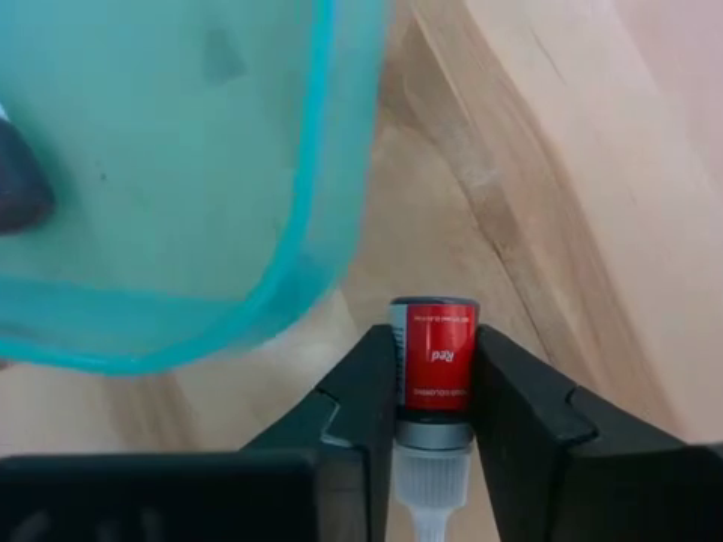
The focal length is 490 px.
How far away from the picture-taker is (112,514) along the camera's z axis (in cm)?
3.8

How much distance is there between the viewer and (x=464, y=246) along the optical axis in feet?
0.333

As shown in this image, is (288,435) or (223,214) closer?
(288,435)

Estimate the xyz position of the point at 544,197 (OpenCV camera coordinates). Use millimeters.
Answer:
(38, -15, 100)

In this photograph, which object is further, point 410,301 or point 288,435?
point 410,301

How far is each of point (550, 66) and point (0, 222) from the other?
0.406ft

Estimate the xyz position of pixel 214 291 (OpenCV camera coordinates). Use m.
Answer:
(-0.031, 0.004, 0.106)

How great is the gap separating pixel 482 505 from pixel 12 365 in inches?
4.26

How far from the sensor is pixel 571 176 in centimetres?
9.9

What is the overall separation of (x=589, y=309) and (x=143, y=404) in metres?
0.097

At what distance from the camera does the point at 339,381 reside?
0.260 feet

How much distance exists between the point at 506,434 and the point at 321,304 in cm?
4.5

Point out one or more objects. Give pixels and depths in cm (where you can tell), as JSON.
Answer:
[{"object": "translucent teal tray", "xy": [140, 179]}, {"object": "small red-labelled dropper bottle", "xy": [433, 357], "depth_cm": 8.9}]

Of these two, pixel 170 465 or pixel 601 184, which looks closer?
pixel 170 465

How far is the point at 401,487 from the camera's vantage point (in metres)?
0.091

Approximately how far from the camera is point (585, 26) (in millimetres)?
101

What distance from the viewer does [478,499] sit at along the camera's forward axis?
0.325 ft

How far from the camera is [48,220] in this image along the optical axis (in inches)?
4.48
